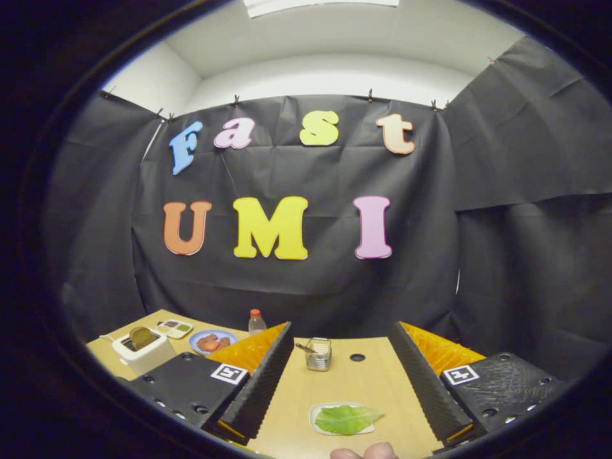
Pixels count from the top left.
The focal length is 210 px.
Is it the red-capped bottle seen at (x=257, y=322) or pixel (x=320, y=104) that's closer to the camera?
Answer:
red-capped bottle seen at (x=257, y=322)
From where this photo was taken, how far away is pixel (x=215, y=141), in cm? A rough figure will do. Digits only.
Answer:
98
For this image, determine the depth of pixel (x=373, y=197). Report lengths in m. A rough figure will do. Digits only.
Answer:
0.86
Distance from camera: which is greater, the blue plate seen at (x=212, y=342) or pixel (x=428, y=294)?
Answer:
pixel (x=428, y=294)
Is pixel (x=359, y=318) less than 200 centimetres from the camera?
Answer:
Yes.
